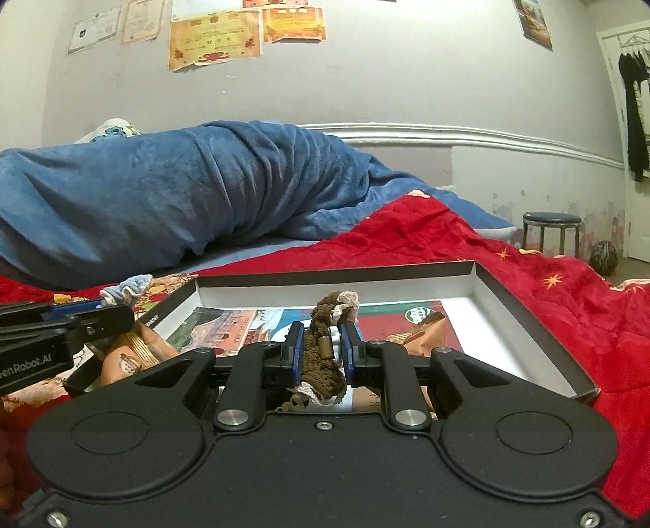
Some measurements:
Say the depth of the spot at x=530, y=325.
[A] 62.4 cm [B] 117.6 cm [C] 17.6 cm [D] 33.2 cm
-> C
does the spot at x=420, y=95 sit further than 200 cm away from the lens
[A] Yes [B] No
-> B
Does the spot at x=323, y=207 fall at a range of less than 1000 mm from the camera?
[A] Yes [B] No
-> A
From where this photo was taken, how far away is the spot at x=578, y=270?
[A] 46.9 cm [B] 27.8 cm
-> B
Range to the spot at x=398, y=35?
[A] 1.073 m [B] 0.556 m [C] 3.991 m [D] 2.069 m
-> A
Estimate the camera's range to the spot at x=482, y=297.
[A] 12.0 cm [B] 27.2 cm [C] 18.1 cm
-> B
